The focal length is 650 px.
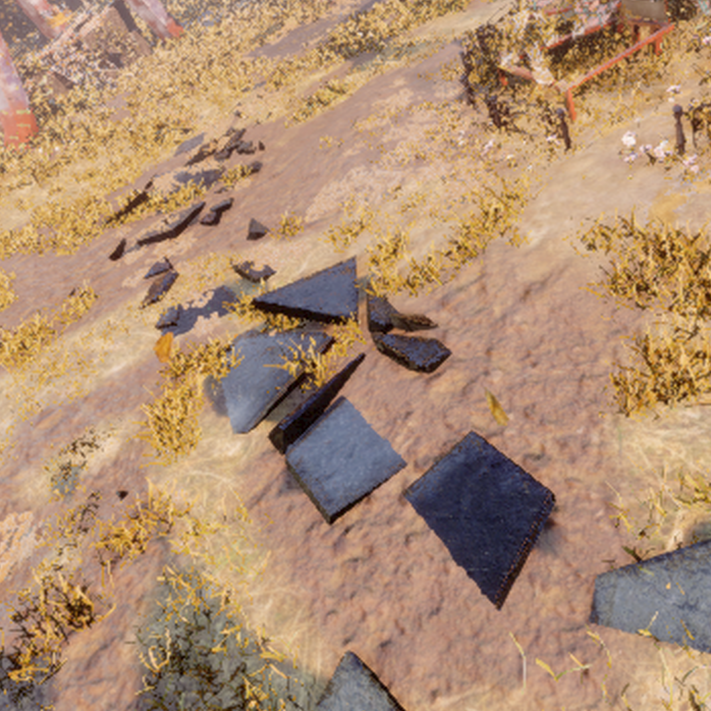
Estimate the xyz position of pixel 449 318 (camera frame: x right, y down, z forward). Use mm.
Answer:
(1338, -545, 9179)

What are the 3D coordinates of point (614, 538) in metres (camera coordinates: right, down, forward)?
(2.30, 1.61, 5.79)

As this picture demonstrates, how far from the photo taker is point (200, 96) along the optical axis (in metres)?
25.8

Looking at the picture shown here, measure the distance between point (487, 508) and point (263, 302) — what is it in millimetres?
5433

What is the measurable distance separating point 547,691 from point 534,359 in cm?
385

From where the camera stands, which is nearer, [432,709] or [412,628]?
[432,709]

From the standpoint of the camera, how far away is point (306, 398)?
905 centimetres

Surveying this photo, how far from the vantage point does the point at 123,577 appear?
307 inches

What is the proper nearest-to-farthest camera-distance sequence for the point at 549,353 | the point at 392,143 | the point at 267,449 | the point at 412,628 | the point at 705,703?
the point at 705,703, the point at 412,628, the point at 549,353, the point at 267,449, the point at 392,143

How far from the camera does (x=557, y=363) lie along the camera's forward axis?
7709mm

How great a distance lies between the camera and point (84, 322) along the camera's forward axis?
13956 mm

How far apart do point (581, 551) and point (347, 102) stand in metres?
16.3

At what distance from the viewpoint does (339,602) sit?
6.41 meters

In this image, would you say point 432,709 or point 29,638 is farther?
point 29,638

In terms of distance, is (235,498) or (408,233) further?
(408,233)

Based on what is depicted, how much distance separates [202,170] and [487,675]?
16902mm

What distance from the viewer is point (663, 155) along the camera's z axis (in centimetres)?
913

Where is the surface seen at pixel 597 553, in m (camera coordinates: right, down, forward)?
(2.14, 1.72, 5.75)

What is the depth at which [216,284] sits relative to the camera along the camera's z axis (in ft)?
42.1

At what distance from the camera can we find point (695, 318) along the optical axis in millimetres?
6764

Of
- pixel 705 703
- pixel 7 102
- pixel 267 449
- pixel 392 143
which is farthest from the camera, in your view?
pixel 7 102

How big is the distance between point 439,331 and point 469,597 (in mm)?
4050

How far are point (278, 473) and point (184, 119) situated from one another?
67.2 feet
